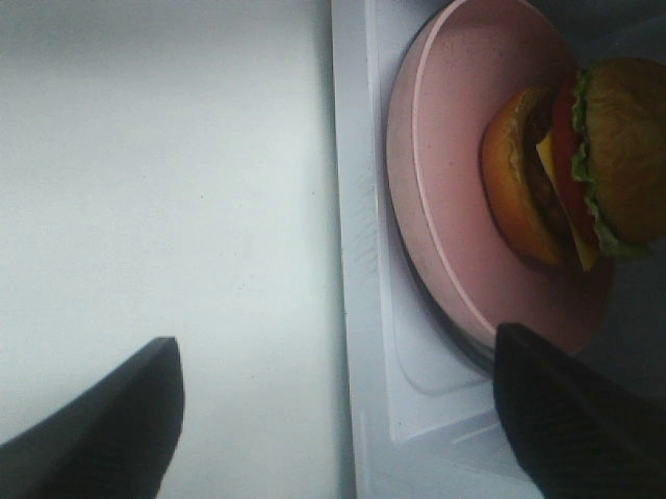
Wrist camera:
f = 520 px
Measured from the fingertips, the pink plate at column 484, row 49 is 24.4 centimetres away.
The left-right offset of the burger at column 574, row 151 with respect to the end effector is 12.1 centimetres to the right.
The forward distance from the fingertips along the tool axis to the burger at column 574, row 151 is 15.0 centimetres.
